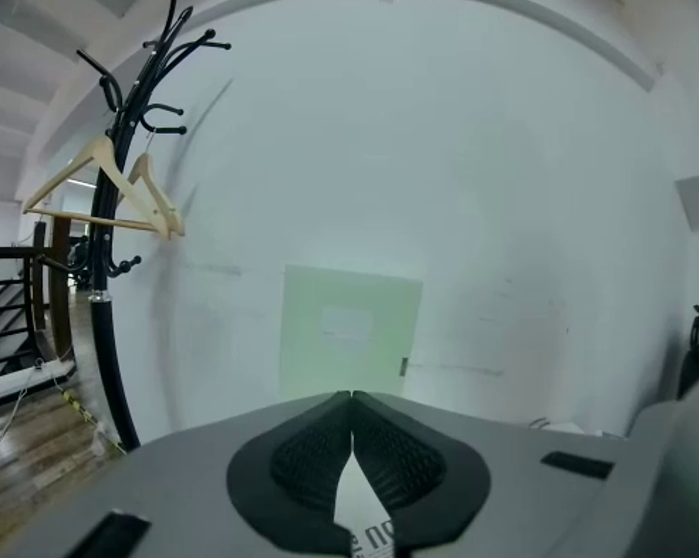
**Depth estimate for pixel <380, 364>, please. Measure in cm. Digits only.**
36.6

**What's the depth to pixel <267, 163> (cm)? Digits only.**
46.6

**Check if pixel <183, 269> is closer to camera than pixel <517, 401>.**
Nope

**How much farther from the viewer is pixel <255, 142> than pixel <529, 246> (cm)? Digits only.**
7.9

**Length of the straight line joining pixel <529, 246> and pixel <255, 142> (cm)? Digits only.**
69.6

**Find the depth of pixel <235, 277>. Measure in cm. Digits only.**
48.3

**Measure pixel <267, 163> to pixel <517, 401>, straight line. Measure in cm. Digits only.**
83.2

